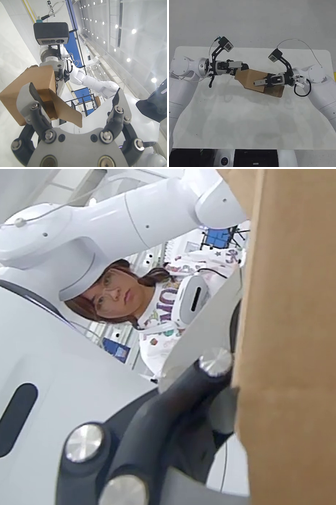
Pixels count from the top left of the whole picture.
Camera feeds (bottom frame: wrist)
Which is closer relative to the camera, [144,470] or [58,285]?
[144,470]

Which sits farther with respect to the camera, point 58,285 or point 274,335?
point 58,285

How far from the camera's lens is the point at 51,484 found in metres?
0.417

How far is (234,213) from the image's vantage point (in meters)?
0.472

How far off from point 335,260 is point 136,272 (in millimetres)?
1059

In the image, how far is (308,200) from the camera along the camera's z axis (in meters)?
0.066

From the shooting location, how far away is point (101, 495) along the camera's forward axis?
75 millimetres

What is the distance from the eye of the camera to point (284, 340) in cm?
6.1

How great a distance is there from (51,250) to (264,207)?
50.3 centimetres

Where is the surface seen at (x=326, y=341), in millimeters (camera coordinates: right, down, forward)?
(27, 1, 59)

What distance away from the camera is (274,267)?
2.53 inches

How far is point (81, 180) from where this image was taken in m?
5.494

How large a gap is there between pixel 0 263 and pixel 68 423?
0.826 ft

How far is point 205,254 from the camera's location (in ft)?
3.513

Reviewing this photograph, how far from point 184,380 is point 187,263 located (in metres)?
1.018

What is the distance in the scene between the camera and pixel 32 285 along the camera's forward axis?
51.5 centimetres

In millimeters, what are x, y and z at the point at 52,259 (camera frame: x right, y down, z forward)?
(-162, -113, 532)

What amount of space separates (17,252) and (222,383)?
1.640ft

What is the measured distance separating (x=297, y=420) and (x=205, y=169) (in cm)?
47.7

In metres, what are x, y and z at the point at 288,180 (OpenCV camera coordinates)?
(0.025, -0.034, 0.068)
